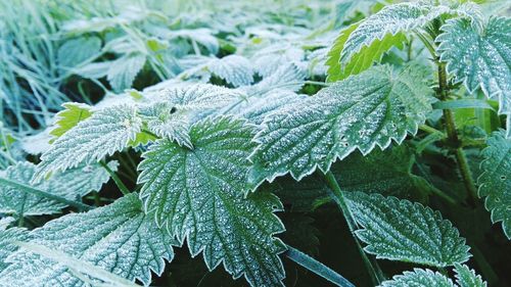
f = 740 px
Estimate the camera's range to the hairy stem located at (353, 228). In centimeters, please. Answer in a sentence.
The hairy stem located at (353, 228) has a depth from the camera of 29.1 cm.
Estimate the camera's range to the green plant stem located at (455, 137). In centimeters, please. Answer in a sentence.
The green plant stem located at (455, 137) has a depth from the camera of 33.2 cm.
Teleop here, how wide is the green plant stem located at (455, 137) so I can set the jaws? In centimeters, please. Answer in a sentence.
In reality, the green plant stem located at (455, 137) is 0.5 cm wide.
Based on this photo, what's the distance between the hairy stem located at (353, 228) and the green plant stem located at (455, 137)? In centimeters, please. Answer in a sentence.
The segment joining the hairy stem located at (353, 228) and the green plant stem located at (455, 137) has a length of 7.4 cm.
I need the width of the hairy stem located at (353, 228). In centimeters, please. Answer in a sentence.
The width across the hairy stem located at (353, 228) works out to 0.3 cm.
